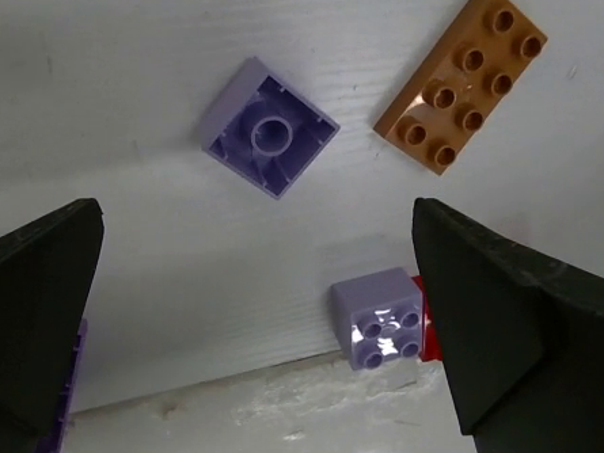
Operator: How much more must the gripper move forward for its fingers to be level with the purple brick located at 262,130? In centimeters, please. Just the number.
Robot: 2.8
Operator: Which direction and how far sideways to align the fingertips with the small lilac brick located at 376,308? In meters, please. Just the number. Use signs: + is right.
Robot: +0.046
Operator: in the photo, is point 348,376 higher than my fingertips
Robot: no
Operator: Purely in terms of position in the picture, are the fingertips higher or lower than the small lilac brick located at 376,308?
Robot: higher
